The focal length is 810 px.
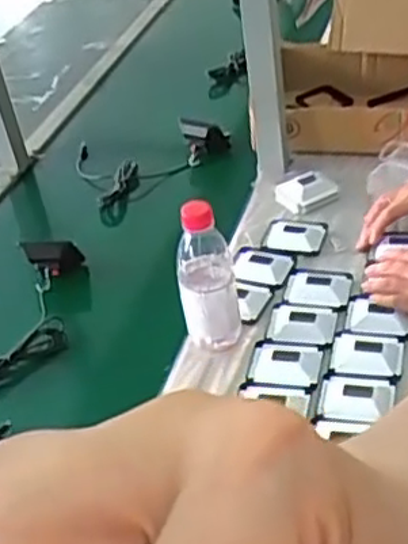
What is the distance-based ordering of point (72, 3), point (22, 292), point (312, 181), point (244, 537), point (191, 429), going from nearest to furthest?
point (244, 537) → point (191, 429) → point (22, 292) → point (312, 181) → point (72, 3)

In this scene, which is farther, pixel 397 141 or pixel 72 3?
pixel 72 3

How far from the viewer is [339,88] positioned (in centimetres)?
145.2

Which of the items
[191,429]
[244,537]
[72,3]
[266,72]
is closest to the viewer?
[244,537]

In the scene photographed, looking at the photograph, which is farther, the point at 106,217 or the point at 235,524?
the point at 106,217

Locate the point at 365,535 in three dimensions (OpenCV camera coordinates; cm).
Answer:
(2.8, 4.5, 13.4)

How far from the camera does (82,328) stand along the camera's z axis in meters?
1.248

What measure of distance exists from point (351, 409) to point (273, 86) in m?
0.740

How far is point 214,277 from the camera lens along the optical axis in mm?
932

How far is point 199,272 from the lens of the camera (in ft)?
3.063

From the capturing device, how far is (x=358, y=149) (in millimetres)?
1291

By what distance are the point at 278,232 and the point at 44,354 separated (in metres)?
0.369

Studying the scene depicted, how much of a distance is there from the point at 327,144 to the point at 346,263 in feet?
0.972

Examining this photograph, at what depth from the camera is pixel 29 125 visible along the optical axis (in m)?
1.633

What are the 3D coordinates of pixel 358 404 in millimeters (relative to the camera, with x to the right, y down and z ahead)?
(163, 139, 837)

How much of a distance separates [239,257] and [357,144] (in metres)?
0.340

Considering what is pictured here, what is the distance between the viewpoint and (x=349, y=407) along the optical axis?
84.4 cm

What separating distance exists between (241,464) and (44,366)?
90.0cm

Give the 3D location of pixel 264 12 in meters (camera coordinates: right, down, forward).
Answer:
(0.093, -0.385, 1.271)

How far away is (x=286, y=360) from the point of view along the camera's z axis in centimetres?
90.4

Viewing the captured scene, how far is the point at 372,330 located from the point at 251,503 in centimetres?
83.9

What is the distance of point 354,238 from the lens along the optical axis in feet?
3.723

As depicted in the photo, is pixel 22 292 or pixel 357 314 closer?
pixel 357 314
